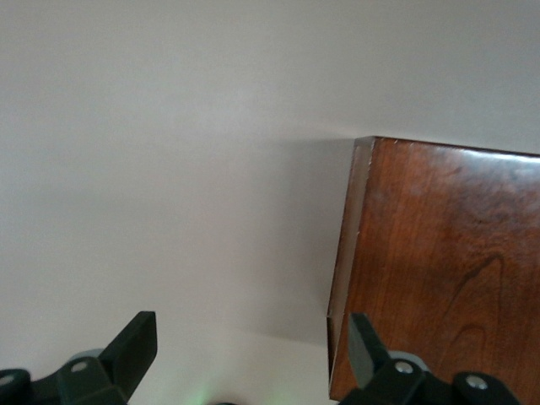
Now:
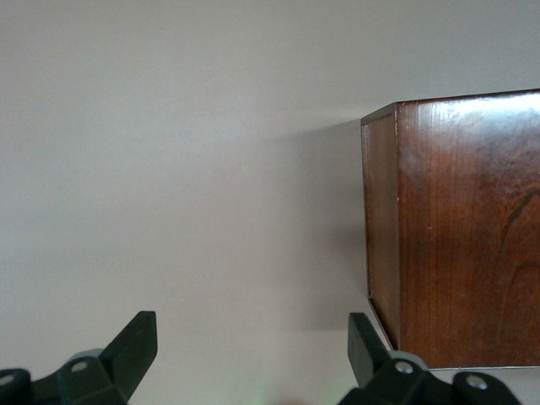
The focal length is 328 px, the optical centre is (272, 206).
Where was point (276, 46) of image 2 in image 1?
[285, 49]
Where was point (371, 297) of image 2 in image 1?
[329, 316]
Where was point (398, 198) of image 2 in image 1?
[358, 232]
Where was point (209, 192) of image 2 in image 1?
[193, 180]
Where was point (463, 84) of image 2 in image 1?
[466, 126]
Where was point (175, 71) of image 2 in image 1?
[182, 53]
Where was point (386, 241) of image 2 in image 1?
[345, 269]
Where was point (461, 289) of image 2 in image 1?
[402, 335]
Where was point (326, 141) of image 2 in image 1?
[317, 154]
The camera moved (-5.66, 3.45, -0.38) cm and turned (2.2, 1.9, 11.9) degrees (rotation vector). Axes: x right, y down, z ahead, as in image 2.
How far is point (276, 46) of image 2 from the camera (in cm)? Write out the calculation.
In image 1: (285, 49)
Lens distortion: small
Without the rotation = (285, 49) rotated by (-2.2, -1.9, -11.9) degrees = (243, 66)
Parallax in x = 243 - 276 = -33 px
Pixels from centre = 243 - 272 = -29 px
Depth = (focal length * move right - pixels from centre * move ahead) / parallax = (328 * (-5.66) - (-29) * (-0.38)) / (-33) = (-1856.48 - 11.02) / (-33) = -1867.5 / (-33) = 56.6 cm
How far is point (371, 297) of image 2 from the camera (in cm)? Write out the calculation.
In image 1: (329, 316)
Lens distortion: small
Without the rotation = (329, 316) rotated by (-2.2, -1.9, -11.9) degrees = (341, 316)
Parallax in x = 341 - 371 = -30 px
Pixels from centre = 341 - 272 = 69 px
Depth = (focal length * move right - pixels from centre * move ahead) / parallax = (328 * (-5.66) - 69 * (-0.38)) / (-30) = (-1856.48 - (-26.22)) / (-30) = -1830.26 / (-30) = 61.0 cm
